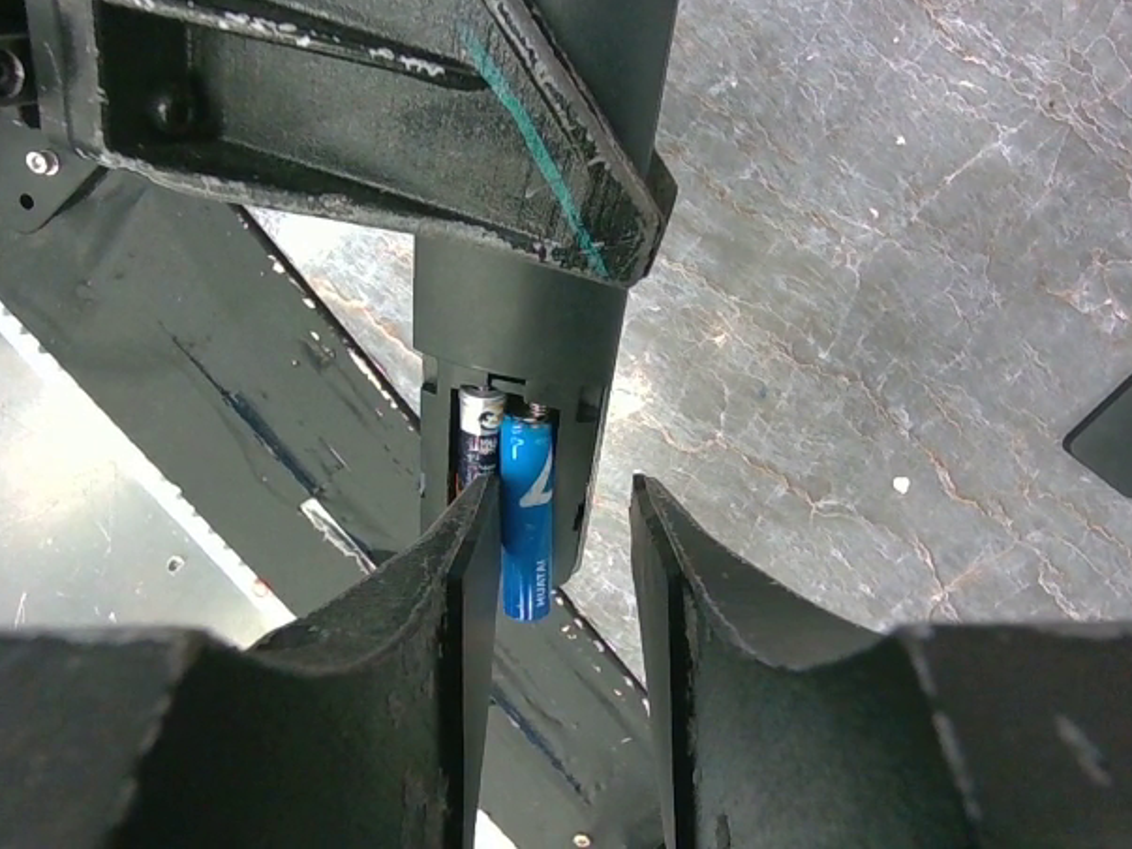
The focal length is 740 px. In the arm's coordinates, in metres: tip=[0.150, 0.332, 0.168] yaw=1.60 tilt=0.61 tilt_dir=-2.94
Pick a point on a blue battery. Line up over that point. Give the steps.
Blue battery: at (522, 519)
Where the gripper would land: (563, 489)
Error right in the image ~ -0.007 m
Error up in the image ~ -0.004 m
Image right, in the arm's axes = (cos(yaw), sin(yaw)) = (cos(1.60), sin(1.60)) = (-0.029, 1.000)
Image up, in the arm's axes = (-sin(yaw), cos(yaw)) = (-1.000, -0.029)
Move = error right * image right + error up * image up = -0.007 * (-0.029, 1.000) + (-0.004) * (-1.000, -0.029) = (0.004, -0.007) m
Goal = tip + move = (0.150, 0.332) + (0.004, -0.007) = (0.154, 0.325) m
Length of the move = sqrt(0.004**2 + (-0.007)**2) = 0.008 m
Already lined up (within 0.02 m)? 0.008 < 0.02, so yes
